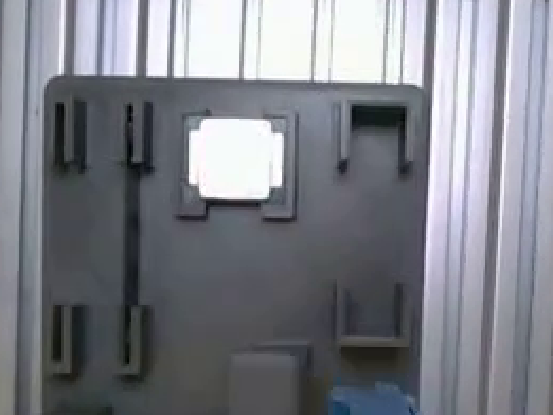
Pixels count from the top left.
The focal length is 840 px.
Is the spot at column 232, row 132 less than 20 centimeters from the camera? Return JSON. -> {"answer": false}
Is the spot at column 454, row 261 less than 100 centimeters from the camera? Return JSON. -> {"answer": true}
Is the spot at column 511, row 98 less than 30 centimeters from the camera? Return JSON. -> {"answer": false}
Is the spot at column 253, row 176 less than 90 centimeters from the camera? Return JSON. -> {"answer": true}
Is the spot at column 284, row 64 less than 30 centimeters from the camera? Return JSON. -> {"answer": false}
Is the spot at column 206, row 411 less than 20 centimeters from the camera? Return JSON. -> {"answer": false}
